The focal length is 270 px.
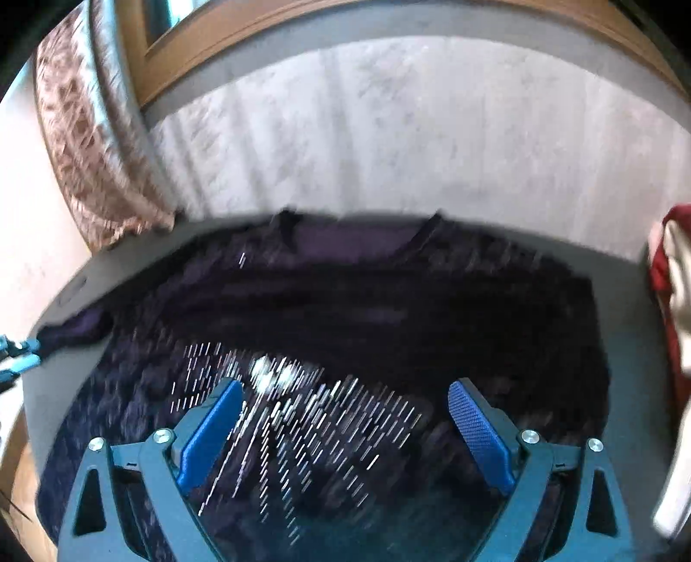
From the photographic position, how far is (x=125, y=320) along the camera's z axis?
0.241m

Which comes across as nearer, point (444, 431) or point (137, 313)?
point (444, 431)

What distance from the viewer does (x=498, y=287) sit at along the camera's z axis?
0.196 meters

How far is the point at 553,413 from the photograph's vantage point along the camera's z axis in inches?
4.51

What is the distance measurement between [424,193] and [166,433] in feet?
1.217

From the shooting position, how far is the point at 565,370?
5.18 inches

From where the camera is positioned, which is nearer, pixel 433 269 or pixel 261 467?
pixel 261 467

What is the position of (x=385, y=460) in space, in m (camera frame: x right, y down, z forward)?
(0.022, 0.087, 0.121)

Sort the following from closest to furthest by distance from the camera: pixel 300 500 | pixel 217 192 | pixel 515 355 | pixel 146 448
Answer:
1. pixel 146 448
2. pixel 300 500
3. pixel 515 355
4. pixel 217 192

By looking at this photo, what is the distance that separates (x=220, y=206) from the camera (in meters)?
0.480

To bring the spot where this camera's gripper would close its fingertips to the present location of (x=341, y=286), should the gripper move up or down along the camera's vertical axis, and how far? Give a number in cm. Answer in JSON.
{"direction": "up", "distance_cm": 4.5}

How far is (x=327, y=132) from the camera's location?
0.321 m

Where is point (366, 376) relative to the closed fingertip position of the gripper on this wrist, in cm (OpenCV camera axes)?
(1.3, 1.3, 3.1)

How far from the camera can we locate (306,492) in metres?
0.111

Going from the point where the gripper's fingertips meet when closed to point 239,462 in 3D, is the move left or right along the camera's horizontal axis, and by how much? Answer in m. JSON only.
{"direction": "left", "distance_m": 0.062}

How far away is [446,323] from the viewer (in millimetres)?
180

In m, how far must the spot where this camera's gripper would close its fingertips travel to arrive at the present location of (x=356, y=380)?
0.035

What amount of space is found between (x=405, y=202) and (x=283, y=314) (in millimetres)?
250

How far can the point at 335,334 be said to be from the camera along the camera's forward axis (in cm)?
18.5

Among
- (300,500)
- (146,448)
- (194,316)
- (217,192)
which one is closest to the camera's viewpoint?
(146,448)

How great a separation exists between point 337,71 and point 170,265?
344mm

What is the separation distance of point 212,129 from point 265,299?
1.231 feet

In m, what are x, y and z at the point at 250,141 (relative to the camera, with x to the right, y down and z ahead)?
(-0.154, -0.259, 0.363)

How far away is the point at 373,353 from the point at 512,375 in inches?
3.76

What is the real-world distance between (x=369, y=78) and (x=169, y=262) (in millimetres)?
365

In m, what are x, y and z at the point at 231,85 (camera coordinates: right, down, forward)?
(-0.180, -0.340, 0.292)

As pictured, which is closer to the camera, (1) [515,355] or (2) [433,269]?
(1) [515,355]
